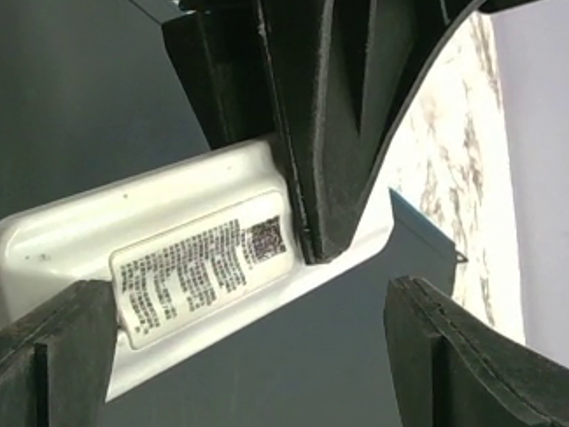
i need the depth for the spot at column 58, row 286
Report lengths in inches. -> 5.8 in
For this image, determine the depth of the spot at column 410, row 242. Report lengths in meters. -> 0.534 m
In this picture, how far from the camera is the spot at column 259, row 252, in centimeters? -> 18.5 cm
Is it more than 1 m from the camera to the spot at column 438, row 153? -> no
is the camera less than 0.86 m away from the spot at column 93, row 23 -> yes
